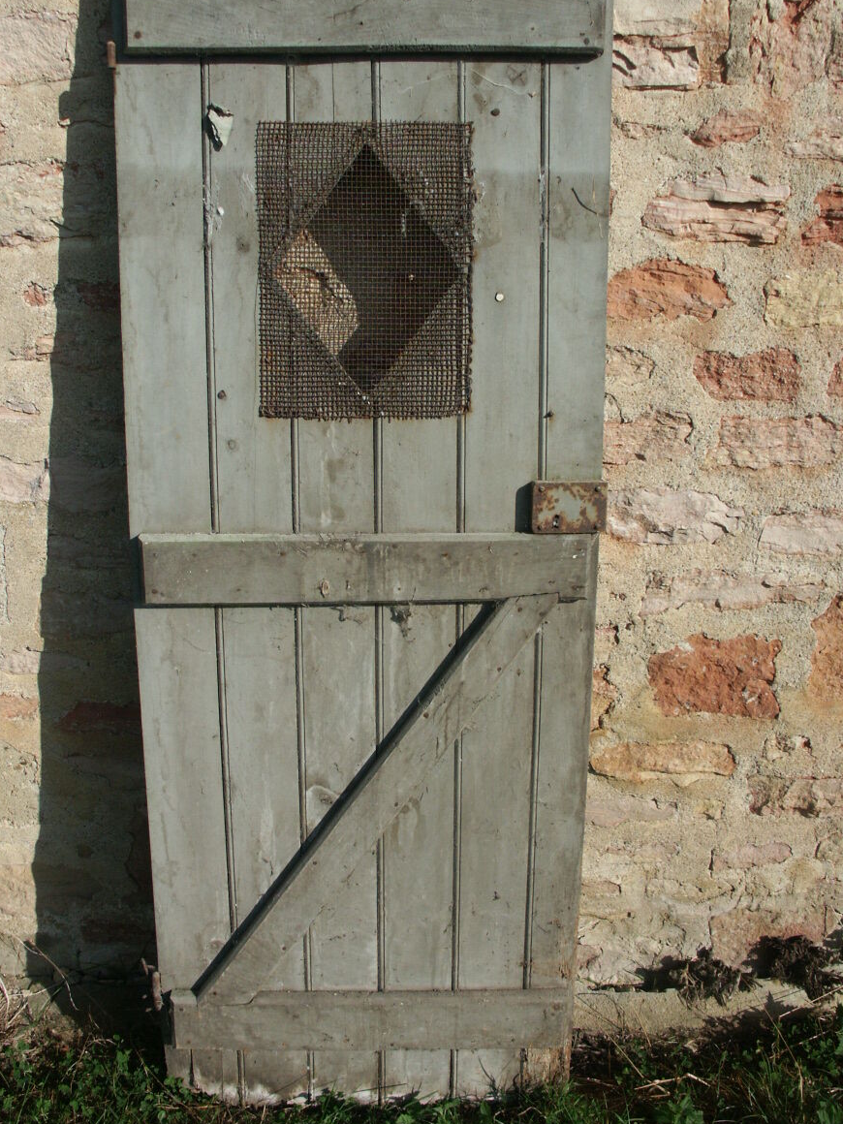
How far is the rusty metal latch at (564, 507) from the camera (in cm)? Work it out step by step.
Edge pixels: (531, 507), (606, 507)
True size ~ 12.2 cm
Size in pixels = 606 - 531 = 75 px
Focal length ~ 1000 px
Distance = focal length * true size / size in pixels = 1000 * 12.2 / 75 = 162.7 cm
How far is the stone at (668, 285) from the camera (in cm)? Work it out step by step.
Edge pixels: (608, 288), (726, 290)
True size ~ 20.1 cm
Size in pixels = sqrt((726 - 608)**2 + (290 - 288)**2) = 118 px
Distance = focal length * true size / size in pixels = 1000 * 20.1 / 118 = 170.3 cm
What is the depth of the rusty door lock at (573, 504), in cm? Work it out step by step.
Edge pixels: (531, 507), (606, 507)
True size ~ 12.3 cm
Size in pixels = 606 - 531 = 75 px
Distance = focal length * true size / size in pixels = 1000 * 12.3 / 75 = 164.0 cm
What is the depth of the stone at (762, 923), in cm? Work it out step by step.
Edge pixels: (711, 944), (825, 911)
True size ~ 24.4 cm
Size in pixels = sqrt((825 - 711)**2 + (944 - 911)**2) = 119 px
Distance = focal length * true size / size in pixels = 1000 * 24.4 / 119 = 205.0 cm
